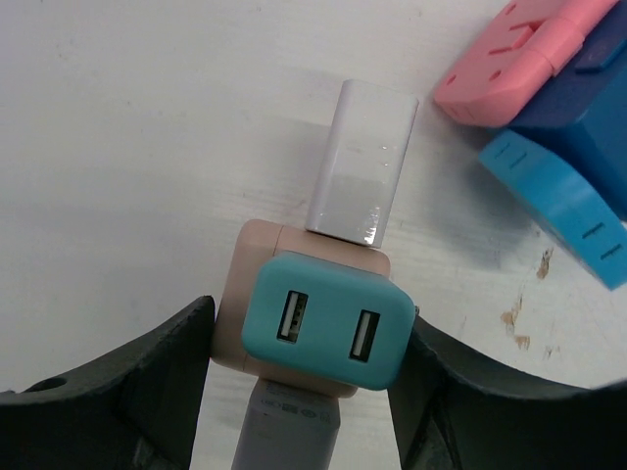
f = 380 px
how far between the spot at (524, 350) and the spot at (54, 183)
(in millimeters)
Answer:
254mm.
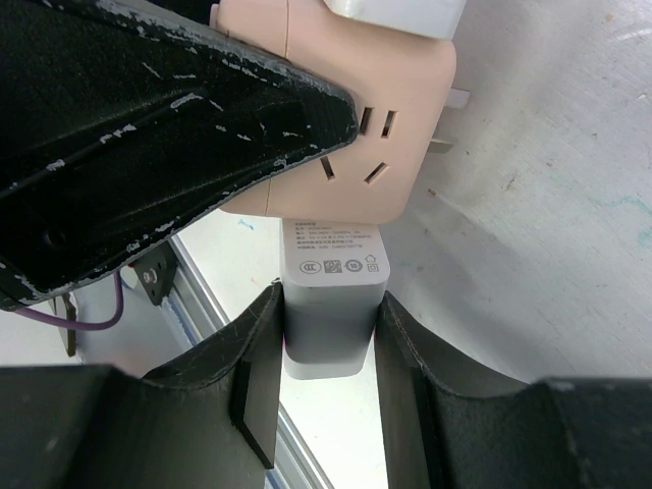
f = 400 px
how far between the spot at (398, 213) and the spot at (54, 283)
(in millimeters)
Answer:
91mm.
